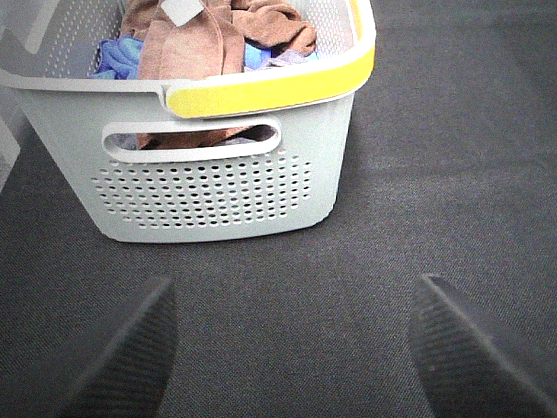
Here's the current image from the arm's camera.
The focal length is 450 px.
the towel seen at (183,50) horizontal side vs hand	Left.
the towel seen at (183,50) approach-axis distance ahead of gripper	37.3 centimetres.
